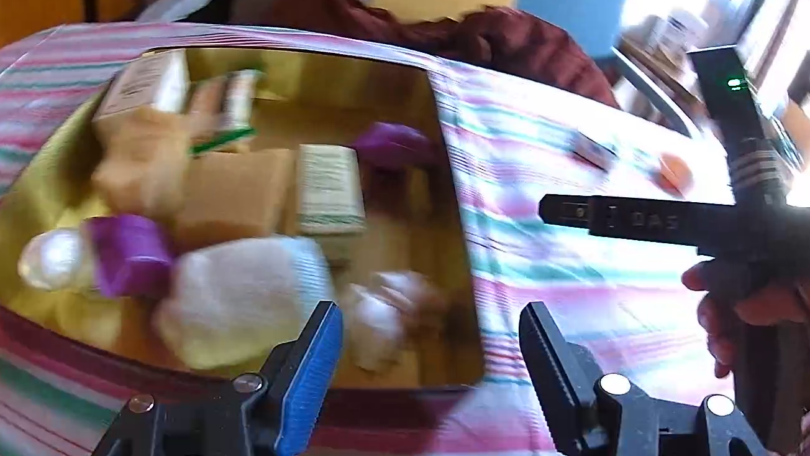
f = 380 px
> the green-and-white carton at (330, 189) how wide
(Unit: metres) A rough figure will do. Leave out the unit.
0.04
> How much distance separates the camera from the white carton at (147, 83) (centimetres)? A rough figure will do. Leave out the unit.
21
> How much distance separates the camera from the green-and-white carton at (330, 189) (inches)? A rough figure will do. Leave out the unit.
8
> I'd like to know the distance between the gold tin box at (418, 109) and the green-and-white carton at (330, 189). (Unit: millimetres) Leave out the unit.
156
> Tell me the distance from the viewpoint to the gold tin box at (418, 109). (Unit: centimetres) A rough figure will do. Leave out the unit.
33
